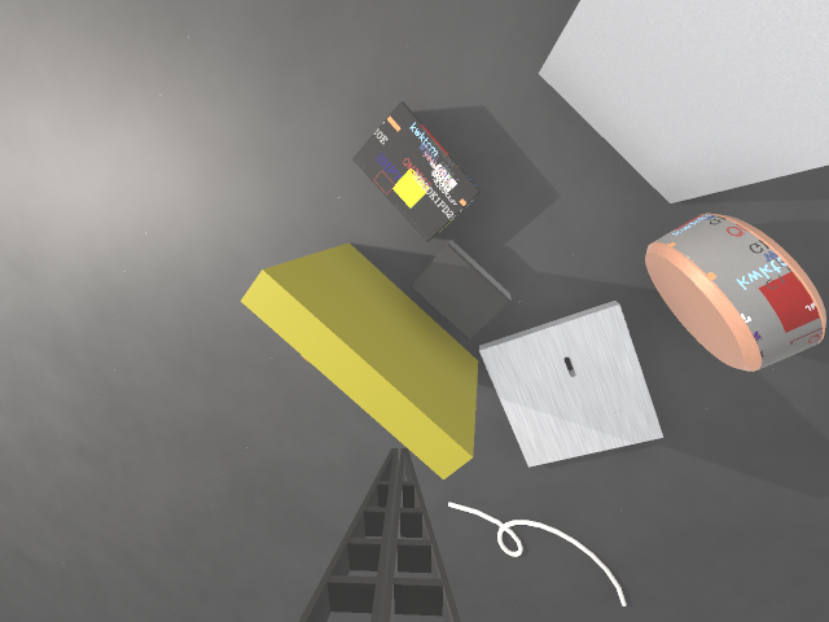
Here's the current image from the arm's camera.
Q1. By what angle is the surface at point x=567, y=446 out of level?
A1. Approx. 0°.

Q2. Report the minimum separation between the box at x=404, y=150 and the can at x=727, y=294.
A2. Approx. 0.103 m.

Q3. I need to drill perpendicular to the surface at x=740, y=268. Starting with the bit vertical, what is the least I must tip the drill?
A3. Approx. 36°.

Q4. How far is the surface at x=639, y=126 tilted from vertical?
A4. Approx. 13°.

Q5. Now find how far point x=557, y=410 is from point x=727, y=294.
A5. Approx. 0.141 m.

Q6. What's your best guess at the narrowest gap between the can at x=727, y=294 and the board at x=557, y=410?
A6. Approx. 0.025 m.

